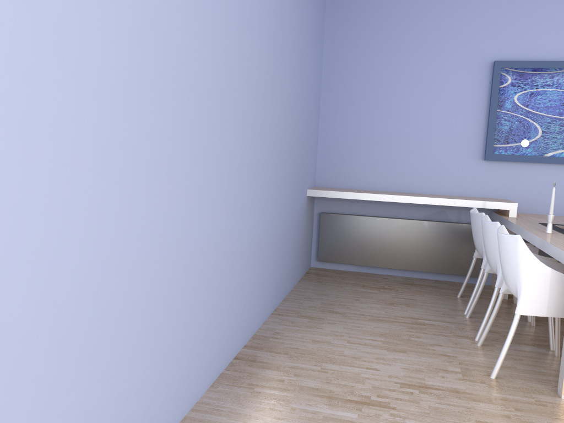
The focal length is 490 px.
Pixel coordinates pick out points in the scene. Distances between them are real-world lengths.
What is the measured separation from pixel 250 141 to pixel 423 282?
8.88 feet

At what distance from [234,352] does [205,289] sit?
2.20 ft

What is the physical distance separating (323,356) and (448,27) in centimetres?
336

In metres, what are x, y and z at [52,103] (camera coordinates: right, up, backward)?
(-0.56, 0.26, -1.18)

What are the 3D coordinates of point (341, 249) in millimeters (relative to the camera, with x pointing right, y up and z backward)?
(599, -387, -4941)

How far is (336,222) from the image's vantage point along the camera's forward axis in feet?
16.1

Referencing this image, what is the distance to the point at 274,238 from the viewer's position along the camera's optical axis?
11.3 ft

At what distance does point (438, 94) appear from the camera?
4.65m

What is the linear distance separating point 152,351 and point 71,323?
1.71ft

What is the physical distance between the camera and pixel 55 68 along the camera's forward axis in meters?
1.18

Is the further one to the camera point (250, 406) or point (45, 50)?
point (250, 406)

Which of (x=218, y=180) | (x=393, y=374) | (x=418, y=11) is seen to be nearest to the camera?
(x=218, y=180)

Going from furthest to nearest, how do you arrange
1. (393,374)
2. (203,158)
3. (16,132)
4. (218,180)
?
(393,374) > (218,180) > (203,158) > (16,132)

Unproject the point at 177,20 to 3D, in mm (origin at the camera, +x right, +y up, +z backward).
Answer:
(-381, 696, -1782)

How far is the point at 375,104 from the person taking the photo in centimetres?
479

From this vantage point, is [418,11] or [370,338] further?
[418,11]

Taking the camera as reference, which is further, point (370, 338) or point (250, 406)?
point (370, 338)

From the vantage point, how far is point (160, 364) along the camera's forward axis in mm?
1857

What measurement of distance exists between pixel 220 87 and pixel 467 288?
3.31 meters

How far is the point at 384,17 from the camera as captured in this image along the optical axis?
4.69 meters

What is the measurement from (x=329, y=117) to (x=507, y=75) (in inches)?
65.5

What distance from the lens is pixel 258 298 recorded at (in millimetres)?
3158

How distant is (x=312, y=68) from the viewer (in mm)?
4378
